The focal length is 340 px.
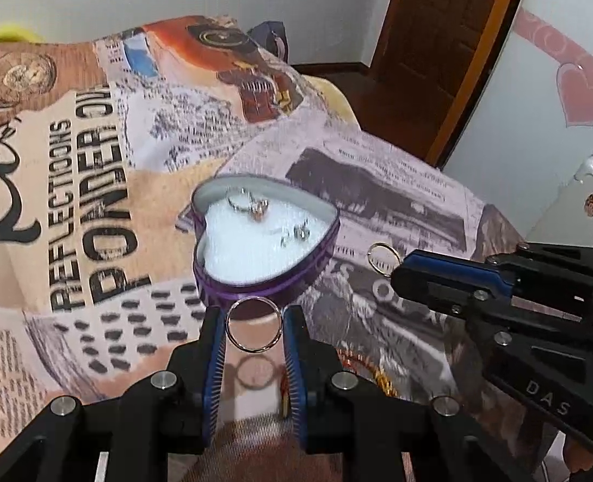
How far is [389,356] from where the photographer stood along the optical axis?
0.640 feet

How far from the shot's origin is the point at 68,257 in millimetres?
190

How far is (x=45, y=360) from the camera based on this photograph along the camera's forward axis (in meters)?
0.137

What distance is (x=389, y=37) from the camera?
1.823 meters

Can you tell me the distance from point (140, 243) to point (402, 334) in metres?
0.192

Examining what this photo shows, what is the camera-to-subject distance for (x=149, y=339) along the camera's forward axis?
0.174m

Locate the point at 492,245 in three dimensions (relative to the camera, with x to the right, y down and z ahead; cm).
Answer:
(18.8, 0.6, 28.1)

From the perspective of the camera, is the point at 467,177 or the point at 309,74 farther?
the point at 309,74

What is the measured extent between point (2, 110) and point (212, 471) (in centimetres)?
51.4

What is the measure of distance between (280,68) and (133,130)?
371 millimetres

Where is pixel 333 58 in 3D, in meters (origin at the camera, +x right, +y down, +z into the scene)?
(0.266, -1.170, 1.932)

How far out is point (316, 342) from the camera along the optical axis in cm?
10.1

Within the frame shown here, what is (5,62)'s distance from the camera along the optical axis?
336 mm

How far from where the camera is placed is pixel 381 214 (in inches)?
10.79

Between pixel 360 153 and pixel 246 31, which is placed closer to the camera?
pixel 360 153

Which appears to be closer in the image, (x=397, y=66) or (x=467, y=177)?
(x=467, y=177)

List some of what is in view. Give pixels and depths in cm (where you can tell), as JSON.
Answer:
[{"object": "stone ring", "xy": [250, 206]}, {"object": "silver ring", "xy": [254, 324]}, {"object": "bedspread", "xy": [38, 220], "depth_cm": 20.3}, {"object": "wooden door", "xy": [451, 2], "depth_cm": 137.2}, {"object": "purple heart-shaped tin", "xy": [313, 263], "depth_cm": 20.1}, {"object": "small earring", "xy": [296, 233], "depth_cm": 21.9}]

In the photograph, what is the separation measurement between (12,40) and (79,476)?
1436mm
